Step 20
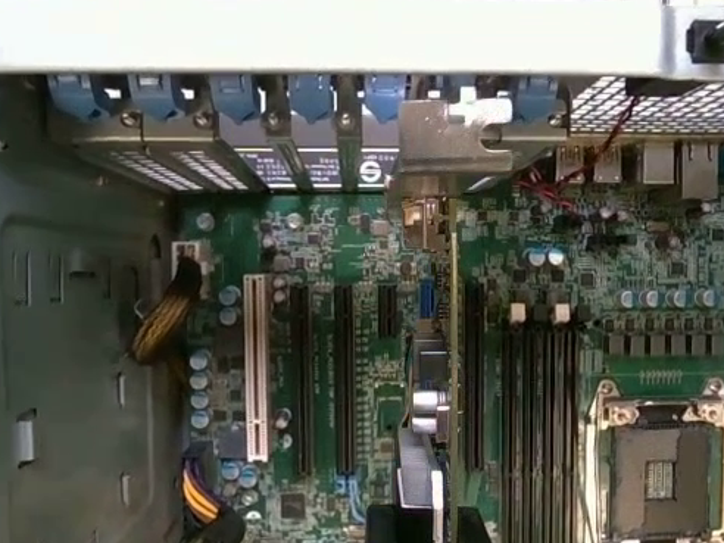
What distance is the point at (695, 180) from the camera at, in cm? About 25.1 cm.
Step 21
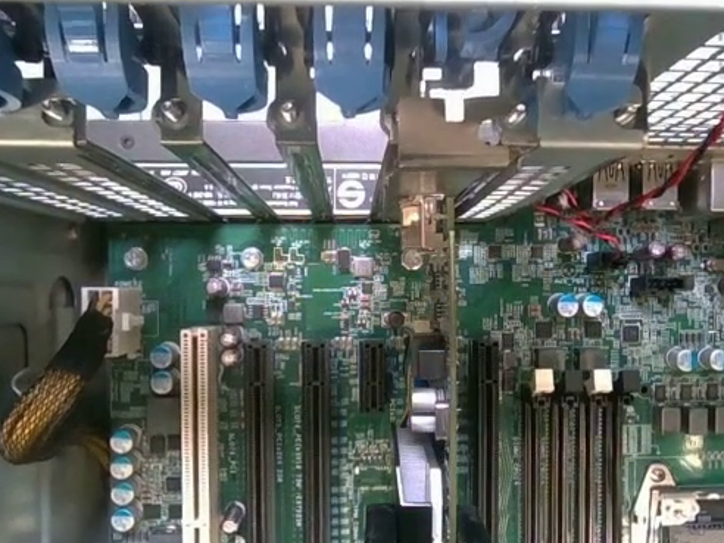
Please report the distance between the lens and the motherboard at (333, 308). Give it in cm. About 21.3 cm.
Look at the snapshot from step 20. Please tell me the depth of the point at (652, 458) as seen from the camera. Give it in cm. About 27.7 cm.
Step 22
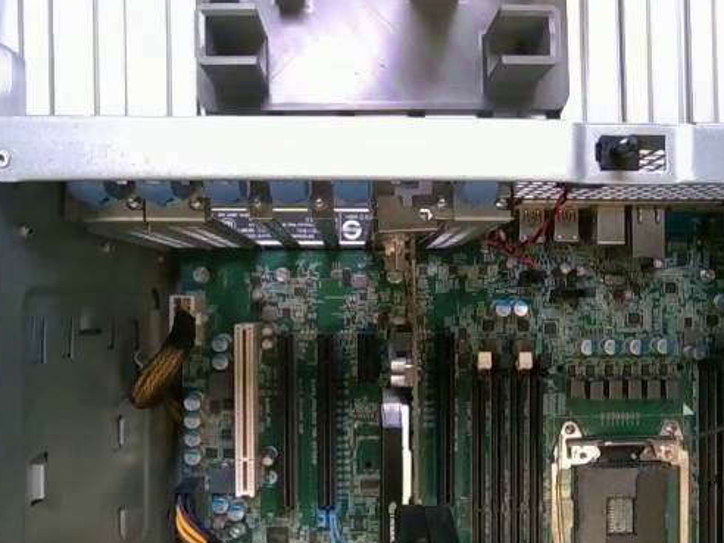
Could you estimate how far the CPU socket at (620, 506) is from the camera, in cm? About 29.8 cm.
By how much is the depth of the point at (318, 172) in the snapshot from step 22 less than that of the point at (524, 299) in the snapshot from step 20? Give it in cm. 12.5 cm.
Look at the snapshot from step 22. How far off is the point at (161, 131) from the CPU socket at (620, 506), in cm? About 28.9 cm.
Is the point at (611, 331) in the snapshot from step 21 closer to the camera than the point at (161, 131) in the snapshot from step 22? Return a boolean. False
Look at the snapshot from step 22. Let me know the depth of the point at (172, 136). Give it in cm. About 15.2 cm.
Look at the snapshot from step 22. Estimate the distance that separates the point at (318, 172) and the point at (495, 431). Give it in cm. About 19.8 cm.
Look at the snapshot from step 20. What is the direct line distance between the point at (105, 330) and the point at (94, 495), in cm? About 5.6 cm.
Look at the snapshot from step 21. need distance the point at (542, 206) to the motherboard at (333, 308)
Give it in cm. About 8.4 cm.
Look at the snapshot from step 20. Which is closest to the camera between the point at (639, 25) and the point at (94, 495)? The point at (639, 25).
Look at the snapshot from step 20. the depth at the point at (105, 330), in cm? About 20.6 cm.
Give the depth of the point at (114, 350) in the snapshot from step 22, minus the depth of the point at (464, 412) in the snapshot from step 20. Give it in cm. -4.1 cm.
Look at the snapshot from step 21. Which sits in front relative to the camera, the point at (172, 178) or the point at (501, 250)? The point at (172, 178).
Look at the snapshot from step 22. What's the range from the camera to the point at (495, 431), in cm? About 29.7 cm.
